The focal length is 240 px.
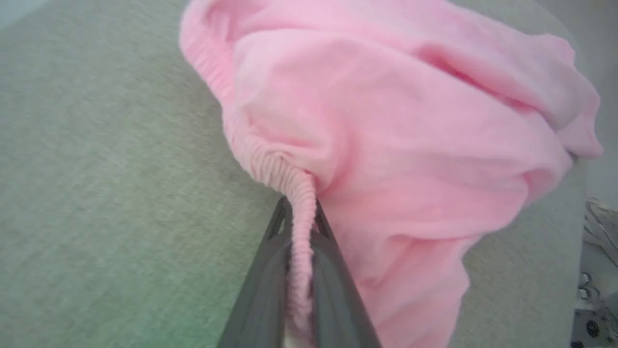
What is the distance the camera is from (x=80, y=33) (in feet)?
0.54

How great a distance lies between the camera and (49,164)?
0.12 meters

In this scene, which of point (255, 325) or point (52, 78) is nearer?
point (255, 325)

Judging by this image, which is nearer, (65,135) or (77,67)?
(65,135)

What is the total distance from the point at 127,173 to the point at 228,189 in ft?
0.17

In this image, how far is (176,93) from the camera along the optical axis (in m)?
0.14

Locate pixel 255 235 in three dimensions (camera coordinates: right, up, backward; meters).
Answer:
(-0.025, -0.032, -0.112)

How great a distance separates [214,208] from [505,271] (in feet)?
0.53

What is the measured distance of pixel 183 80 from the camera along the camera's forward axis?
14.8cm

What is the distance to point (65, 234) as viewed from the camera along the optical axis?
103 millimetres

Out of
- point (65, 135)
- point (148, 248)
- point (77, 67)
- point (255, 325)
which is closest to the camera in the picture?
point (255, 325)

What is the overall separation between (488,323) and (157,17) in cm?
28.9

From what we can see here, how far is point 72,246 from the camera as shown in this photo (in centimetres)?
10.1

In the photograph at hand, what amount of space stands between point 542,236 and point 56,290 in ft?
0.85

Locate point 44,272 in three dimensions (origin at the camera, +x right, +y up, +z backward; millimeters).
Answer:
(-113, -45, -96)

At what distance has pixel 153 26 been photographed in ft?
0.56

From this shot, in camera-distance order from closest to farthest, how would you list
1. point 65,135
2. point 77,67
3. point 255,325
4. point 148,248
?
point 255,325, point 148,248, point 65,135, point 77,67

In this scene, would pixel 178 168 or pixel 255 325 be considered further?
pixel 178 168

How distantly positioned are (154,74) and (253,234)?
4.75 inches

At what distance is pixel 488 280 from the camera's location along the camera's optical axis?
12.6 centimetres

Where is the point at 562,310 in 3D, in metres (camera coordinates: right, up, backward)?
(0.147, -0.083, -0.127)

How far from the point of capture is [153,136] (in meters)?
0.13
